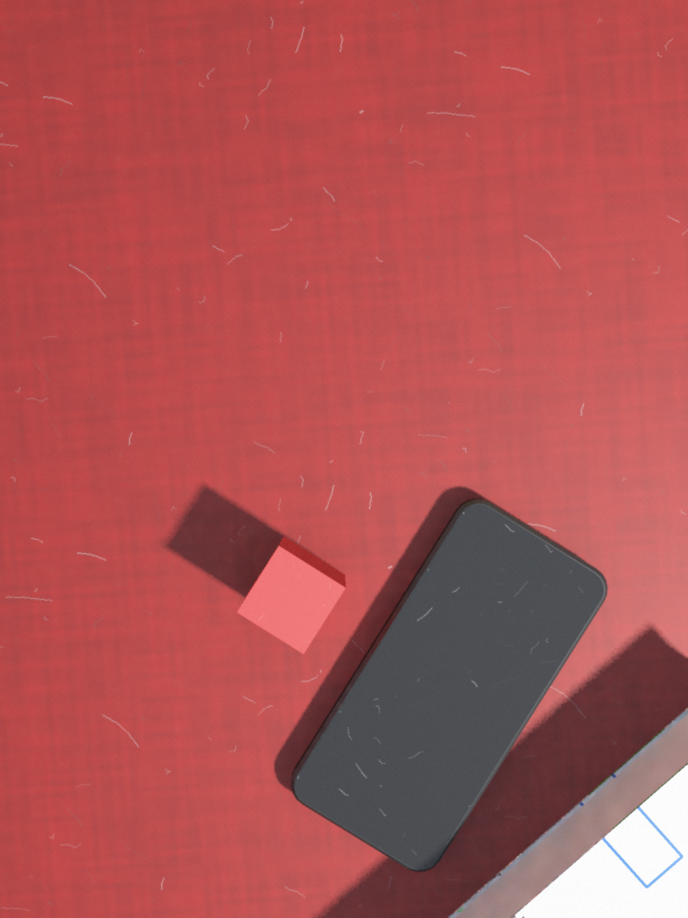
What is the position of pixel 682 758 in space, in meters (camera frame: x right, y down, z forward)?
(0.129, 0.114, 0.336)

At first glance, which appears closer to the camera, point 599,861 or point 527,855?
point 599,861

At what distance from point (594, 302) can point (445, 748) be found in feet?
0.615

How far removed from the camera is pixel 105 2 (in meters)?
0.350

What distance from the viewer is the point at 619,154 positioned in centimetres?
35.2

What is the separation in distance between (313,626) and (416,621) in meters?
0.045

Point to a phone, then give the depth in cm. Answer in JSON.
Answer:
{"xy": [448, 685], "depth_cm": 35.1}

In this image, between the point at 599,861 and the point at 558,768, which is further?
the point at 558,768

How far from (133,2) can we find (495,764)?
0.335 m

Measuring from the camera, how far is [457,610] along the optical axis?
1.147 ft

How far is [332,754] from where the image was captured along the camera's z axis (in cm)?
35.1

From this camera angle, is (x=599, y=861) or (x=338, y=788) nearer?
(x=599, y=861)

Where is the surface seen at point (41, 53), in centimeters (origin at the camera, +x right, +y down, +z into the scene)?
(-12.0, -16.1, 35.0)

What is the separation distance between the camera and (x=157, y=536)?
35.7 centimetres

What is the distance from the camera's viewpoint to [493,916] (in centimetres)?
34.2

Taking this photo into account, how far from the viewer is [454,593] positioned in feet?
1.146

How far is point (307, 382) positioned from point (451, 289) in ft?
0.225

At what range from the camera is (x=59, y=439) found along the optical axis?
35.5cm
